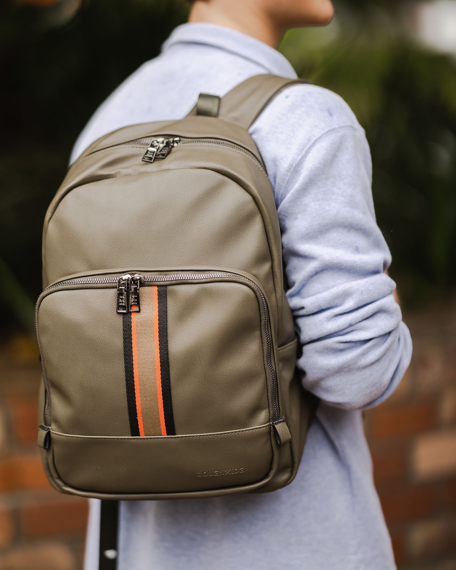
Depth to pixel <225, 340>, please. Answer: 91.9 centimeters
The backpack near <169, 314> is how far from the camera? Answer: 92.8 centimeters
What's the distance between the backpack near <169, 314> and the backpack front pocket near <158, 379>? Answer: 6.9 centimeters
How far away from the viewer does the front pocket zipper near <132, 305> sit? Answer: 92.7 centimeters
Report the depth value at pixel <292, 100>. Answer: 97.7 centimeters
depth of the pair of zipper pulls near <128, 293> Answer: 92.4 centimeters
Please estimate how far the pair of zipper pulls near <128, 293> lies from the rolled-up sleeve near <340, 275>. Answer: 23.0 centimeters
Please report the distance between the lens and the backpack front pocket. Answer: 92.6 centimeters
